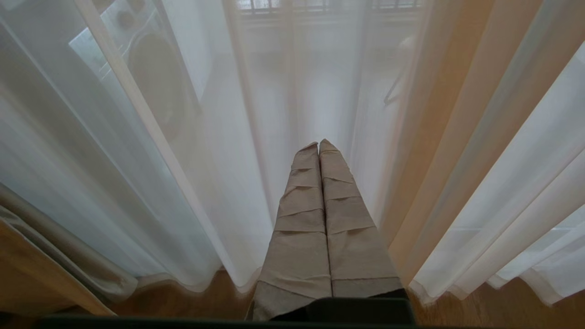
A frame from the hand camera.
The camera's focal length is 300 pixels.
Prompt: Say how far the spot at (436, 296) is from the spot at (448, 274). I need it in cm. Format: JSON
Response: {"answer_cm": 12.2}

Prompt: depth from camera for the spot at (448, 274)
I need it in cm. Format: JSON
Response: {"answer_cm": 93.2}

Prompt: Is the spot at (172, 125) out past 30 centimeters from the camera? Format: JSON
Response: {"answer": true}

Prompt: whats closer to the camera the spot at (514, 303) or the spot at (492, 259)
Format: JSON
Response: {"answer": "spot at (492, 259)"}

